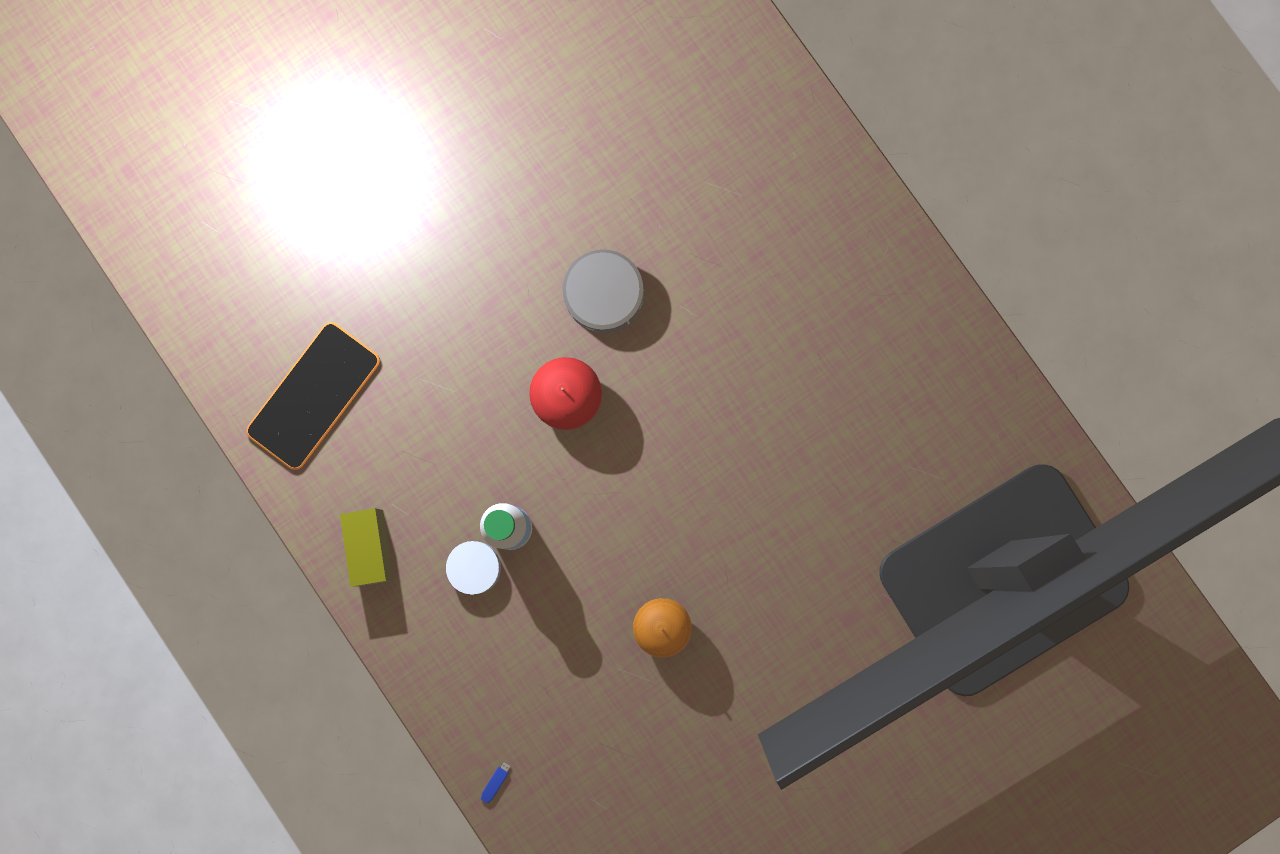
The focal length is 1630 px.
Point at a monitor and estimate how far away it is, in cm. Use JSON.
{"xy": [1021, 593], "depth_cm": 146.7}
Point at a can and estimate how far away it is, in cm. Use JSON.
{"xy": [603, 291], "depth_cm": 171.1}
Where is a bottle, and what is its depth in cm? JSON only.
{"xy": [506, 526], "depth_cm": 162.2}
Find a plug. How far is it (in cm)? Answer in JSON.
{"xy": [495, 783], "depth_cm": 169.7}
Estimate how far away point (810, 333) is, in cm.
173.5
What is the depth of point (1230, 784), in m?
1.677
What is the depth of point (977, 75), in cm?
243.7
